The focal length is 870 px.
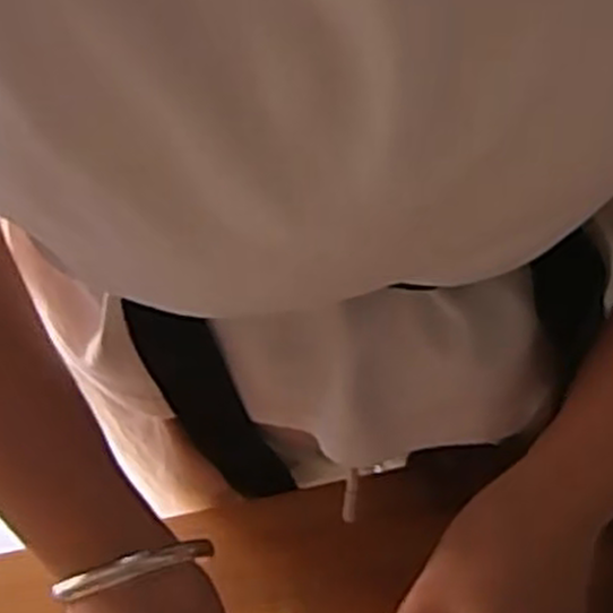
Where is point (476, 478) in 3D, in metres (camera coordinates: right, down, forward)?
(0.080, 0.082, 0.402)

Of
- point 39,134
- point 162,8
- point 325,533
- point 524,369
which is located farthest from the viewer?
point 325,533

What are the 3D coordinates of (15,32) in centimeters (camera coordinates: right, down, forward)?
(-5.1, -4.8, 17.0)

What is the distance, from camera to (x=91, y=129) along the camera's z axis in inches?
7.46

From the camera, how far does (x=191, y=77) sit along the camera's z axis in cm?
17.9

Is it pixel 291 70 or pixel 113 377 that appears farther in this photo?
pixel 113 377

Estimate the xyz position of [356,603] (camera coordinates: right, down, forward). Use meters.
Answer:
(0.024, 0.142, 0.407)

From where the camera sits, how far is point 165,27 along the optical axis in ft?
0.558

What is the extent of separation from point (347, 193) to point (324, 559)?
0.889 feet

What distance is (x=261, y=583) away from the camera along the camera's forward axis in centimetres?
42.5

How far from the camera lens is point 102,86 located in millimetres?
180

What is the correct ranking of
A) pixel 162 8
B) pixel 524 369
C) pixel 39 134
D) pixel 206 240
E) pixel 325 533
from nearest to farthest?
pixel 162 8, pixel 39 134, pixel 206 240, pixel 524 369, pixel 325 533

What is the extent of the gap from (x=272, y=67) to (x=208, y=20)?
0.014 m

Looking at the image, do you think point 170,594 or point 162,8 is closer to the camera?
point 162,8

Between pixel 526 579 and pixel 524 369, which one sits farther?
pixel 524 369

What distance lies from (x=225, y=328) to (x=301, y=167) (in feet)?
0.498

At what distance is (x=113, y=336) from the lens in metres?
0.354

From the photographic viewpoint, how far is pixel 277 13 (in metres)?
0.164

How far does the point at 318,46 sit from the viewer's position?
0.553 feet

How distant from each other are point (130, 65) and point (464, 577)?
0.225 meters

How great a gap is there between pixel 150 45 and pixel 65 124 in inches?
1.09

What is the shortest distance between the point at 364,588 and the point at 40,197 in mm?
267

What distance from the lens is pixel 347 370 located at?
1.104ft
